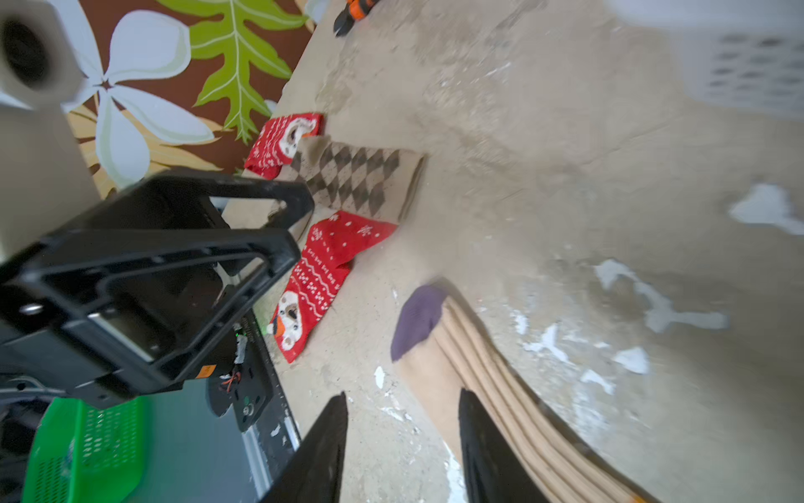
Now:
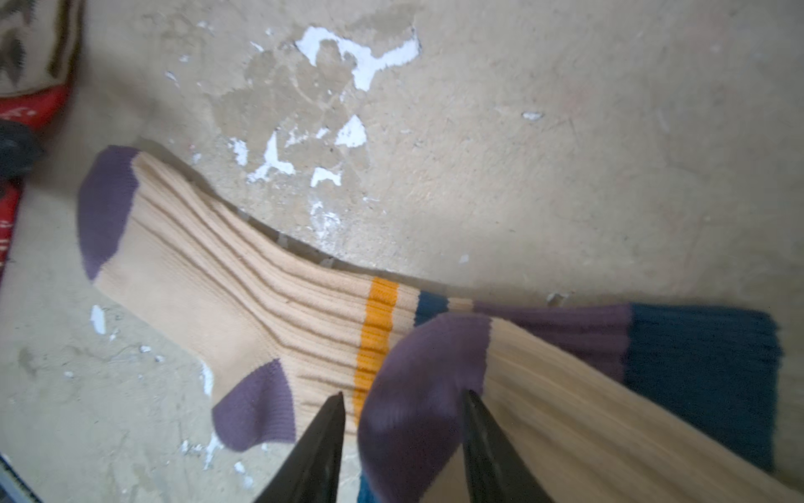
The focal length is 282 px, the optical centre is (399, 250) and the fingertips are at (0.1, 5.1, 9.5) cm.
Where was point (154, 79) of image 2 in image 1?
[461, 241]
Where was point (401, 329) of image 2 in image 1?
out of view
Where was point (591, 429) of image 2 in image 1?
out of view
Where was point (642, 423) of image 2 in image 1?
out of view
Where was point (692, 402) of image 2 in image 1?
out of view
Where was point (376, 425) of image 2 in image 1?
out of view
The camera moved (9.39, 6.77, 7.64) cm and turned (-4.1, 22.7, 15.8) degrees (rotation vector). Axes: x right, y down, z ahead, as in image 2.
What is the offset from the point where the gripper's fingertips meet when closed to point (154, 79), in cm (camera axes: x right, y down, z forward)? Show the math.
In image 1: (461, 241)
Lens distortion: small
Without the rotation = (461, 241) rotated by (4.1, -22.7, -15.8) degrees = (341, 220)
Shift in x = 341 - 154 = 187 px
Pixels from centre = 341 - 399 = -58 px
Depth = (focal length · move right - pixels from centre · move ahead) / shift = (282 · 9.39 - (-58) · 7.64) / 187 = (2647.98 - (-443.12)) / 187 = 3091.1 / 187 = 16.5 cm
Right of the camera ≈ -14.4 cm
Down from the camera ≈ -9.3 cm
From the fingertips = (right, down, depth) - fingertips = (-14.4, -9.3, 16.5) - (0.1, 5.1, 9.5) = (-14.5, -14.4, 7.0) cm
Would the fingertips close on that exact spot? no
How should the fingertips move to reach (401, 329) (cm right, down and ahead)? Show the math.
In image 1: out of view, so can't triangulate
Depth by eye ≈ 11.9 cm
Right of the camera ≈ 0.1 cm
Down from the camera ≈ 3.1 cm
From the fingertips = (right, down, depth) - fingertips = (0.1, 3.1, 11.9) - (0.1, 5.1, 9.5) = (0.0, -2.0, 2.4) cm
Would the fingertips close on that exact spot? no
